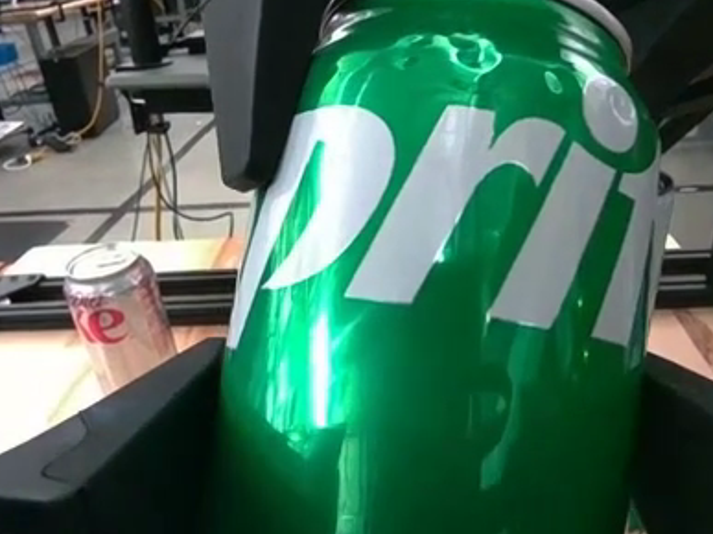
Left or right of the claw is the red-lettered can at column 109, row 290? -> left
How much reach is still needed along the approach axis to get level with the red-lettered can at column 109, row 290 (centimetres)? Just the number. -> 29.7
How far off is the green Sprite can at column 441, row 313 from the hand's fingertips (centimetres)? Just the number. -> 4.1
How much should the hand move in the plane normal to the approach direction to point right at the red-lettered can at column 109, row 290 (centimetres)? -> left 19.0 and down 11.0
